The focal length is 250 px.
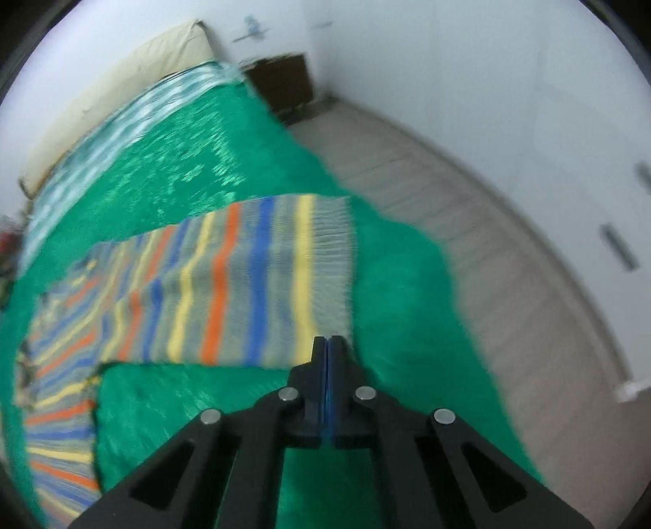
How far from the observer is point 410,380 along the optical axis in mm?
115

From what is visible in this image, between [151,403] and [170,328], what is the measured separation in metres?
0.054

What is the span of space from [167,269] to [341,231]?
13.4 centimetres

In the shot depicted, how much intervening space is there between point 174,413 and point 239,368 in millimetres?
56

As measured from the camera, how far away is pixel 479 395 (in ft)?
0.342

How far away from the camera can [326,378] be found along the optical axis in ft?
0.291

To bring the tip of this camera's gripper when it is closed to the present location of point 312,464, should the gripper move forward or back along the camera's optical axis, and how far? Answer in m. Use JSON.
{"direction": "back", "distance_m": 0.030}

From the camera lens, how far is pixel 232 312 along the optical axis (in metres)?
0.144

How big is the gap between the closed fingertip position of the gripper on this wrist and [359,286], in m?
0.040

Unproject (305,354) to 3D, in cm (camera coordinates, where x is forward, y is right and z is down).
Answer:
(12.7, -1.3, 3.8)

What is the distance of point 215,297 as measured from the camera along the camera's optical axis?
15.0cm

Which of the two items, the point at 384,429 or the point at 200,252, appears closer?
the point at 384,429

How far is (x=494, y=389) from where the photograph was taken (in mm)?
104

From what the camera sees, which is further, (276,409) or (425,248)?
(425,248)

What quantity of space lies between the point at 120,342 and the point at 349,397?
0.185 meters

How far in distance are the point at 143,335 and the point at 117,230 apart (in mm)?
180

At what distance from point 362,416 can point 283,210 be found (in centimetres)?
14.3

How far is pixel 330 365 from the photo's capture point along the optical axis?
9.5 cm

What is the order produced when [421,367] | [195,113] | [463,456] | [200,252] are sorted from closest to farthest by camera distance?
[463,456], [421,367], [200,252], [195,113]

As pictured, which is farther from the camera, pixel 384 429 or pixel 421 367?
pixel 421 367

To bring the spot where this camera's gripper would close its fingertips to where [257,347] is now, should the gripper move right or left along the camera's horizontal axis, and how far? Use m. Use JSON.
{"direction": "left", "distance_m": 0.041}

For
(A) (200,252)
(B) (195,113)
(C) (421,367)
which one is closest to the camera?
(C) (421,367)

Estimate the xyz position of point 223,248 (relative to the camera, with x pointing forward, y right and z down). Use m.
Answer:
(0.162, -0.073, -0.023)

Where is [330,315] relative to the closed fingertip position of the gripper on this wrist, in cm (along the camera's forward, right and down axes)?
(0.6, -0.1, -1.8)

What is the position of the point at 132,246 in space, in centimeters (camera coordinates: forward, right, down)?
(19.6, -20.1, -3.6)

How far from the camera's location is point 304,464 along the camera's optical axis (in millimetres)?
100

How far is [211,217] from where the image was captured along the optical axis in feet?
0.607
